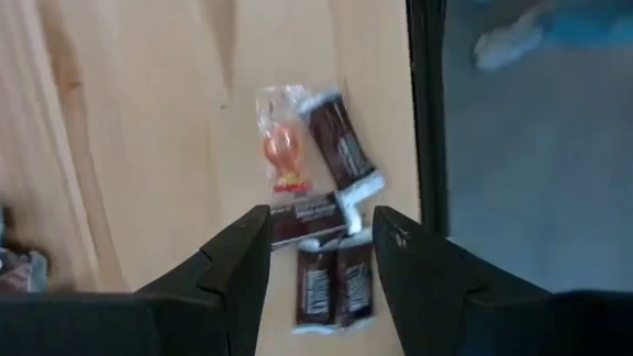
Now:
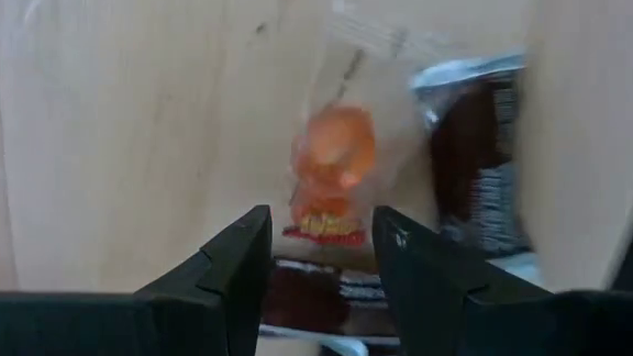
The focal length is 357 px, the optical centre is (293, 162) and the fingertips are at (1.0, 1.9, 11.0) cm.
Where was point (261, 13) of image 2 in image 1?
[220, 99]
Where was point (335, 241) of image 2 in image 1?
[297, 188]
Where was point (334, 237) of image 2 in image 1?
[296, 187]
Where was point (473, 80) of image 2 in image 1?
[321, 104]
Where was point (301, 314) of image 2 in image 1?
[285, 233]
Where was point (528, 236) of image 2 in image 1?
[371, 163]
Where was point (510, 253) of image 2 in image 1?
[366, 173]
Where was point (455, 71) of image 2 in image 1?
[312, 103]
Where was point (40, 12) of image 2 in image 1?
[112, 122]
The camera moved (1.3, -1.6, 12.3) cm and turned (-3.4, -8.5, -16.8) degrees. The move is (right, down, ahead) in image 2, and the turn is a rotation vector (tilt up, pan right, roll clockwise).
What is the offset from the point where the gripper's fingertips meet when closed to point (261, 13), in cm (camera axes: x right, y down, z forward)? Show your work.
Same point in image 1: (220, 99)
Lens distortion: small
Without the rotation = (220, 99) rotated by (3.4, 8.5, 16.8) degrees = (297, 67)
Shift in y = 67 - 13 = 54 px
Pixels from centre = 67 - 162 = -95 px
Depth = (focal length * move down - pixels from centre * move ahead) / shift = (357 * (-1.6) - (-95) * 12.3) / 54 = (-571.2 - (-1168.5)) / 54 = 597.3 / 54 = 11.1 cm
Right of the camera = (x - centre x) * depth / focal length = (261 - 293) * 11.1 / 357 = -1.0 cm
Down from the camera = (y - centre y) * depth / focal length = (13 - 162) * 11.1 / 357 = -4.6 cm
From the fingertips = (right, down, depth) - fingertips = (-1.0, -4.6, 11.1) - (1.0, 1.9, 11.0) = (-2.0, -6.5, 0.1) cm
Would closing now pinch that exact spot? no
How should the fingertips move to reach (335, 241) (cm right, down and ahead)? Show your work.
Same point in image 1: (297, 188)
Lens distortion: small
Without the rotation = (297, 188) rotated by (3.4, 8.5, 16.8) degrees = (345, 175)
Shift in y = 175 - 241 = -66 px
Pixels from centre = 175 - 162 = 13 px
Depth = (focal length * move down - pixels from centre * move ahead) / shift = (357 * (-1.6) - 13 * 12.3) / (-66) = (-571.2 - 159.9) / (-66) = -731.1 / (-66) = 11.1 cm
Right of the camera = (x - centre x) * depth / focal length = (335 - 293) * 11.1 / 357 = 1.3 cm
Down from the camera = (y - centre y) * depth / focal length = (241 - 162) * 11.1 / 357 = 2.5 cm
From the fingertips = (right, down, depth) - fingertips = (1.3, 2.5, 11.1) - (1.0, 1.9, 11.0) = (0.3, 0.6, 0.1) cm
Would closing now pinch that exact spot? yes
